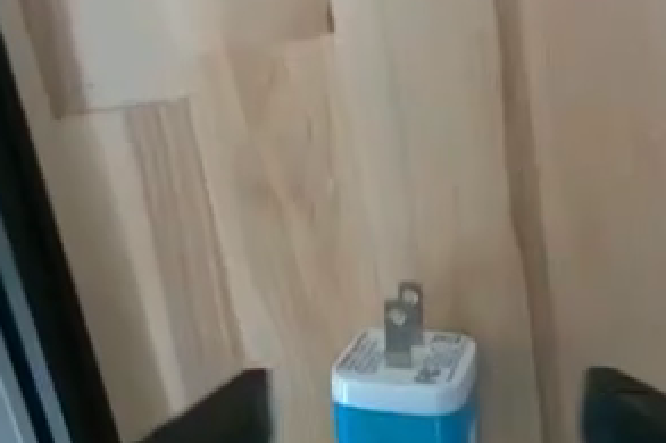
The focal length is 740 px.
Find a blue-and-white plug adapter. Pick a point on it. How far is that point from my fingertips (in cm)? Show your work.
Where the fingertips would meet: pixel (431, 397), depth ~ 11.0 cm
Blue-and-white plug adapter: pixel (405, 373), depth ~ 17.1 cm
Ahead = object depth - fingertip depth = 17.1 - 11.0 = 6.1 cm
Right of the fingertips ~ 0.0 cm
Down from the fingertips ~ 0.5 cm
Total distance = sqrt(ahead**2 + right**2 + down**2) = sqrt(6.1**2 + 0.0**2 + 0.5**2) = 6.1 cm
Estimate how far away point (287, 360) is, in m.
0.210
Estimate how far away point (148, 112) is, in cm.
19.7
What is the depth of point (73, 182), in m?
0.211
